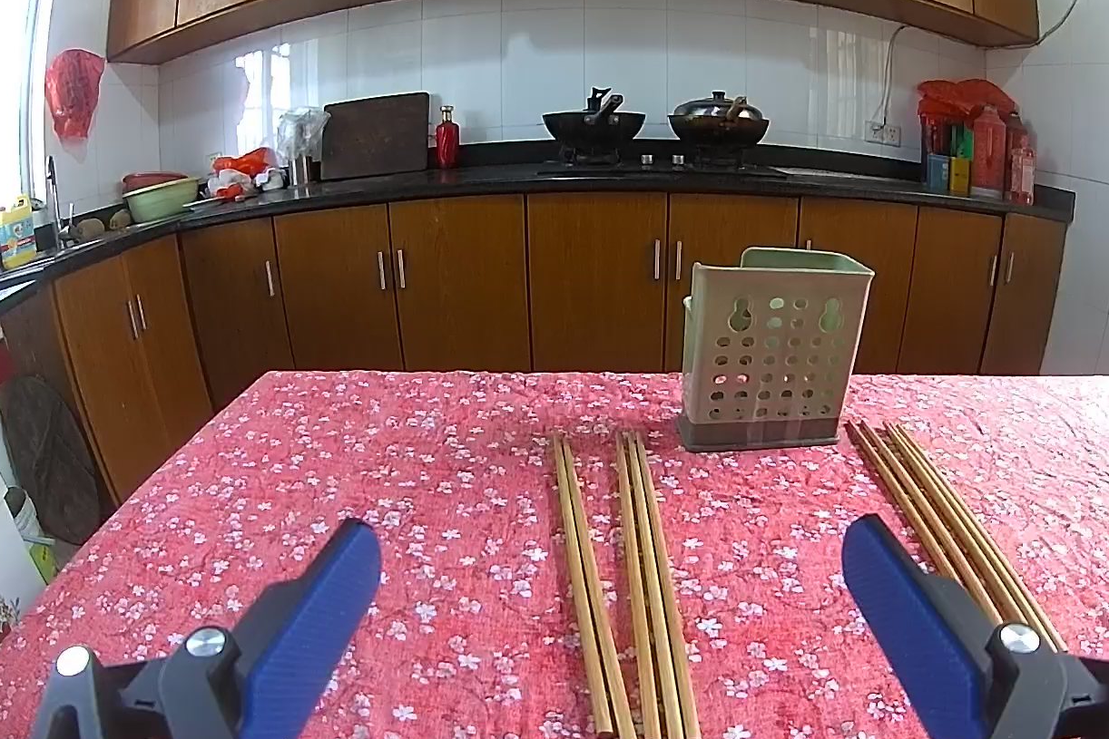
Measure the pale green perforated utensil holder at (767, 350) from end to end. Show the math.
Real size ≈ 15.4 cm
Edges: (769, 447), (782, 249)
Size in the image = √((782 - 769)² + (447 - 249)²) = 198 px
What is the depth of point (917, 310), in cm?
160.1
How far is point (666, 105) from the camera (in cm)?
183.9
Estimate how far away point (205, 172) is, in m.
1.755
